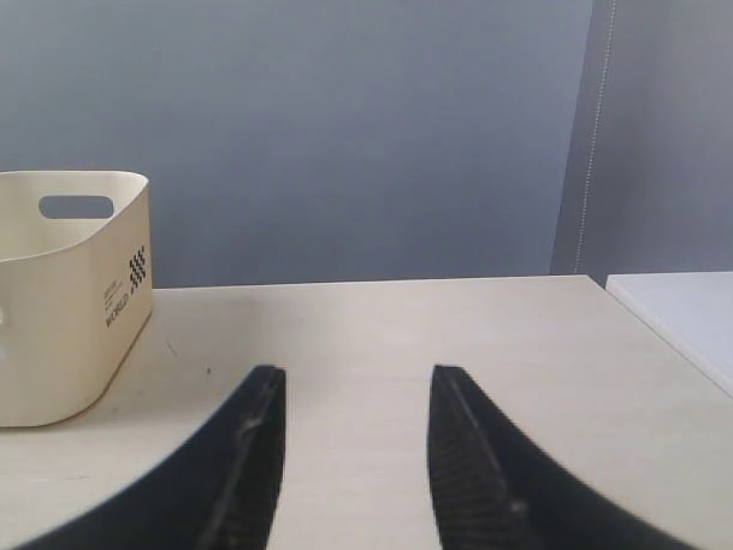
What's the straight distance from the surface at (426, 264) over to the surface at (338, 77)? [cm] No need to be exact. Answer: roughly 35 cm
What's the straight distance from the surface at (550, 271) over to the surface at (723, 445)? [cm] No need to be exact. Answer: roughly 64 cm
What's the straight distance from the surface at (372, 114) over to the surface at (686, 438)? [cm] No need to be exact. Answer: roughly 64 cm
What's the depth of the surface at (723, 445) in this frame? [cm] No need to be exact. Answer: About 45 cm from the camera.
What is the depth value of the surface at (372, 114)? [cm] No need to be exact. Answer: Close to 92 cm.
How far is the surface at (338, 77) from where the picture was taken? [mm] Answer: Roughly 894 mm.
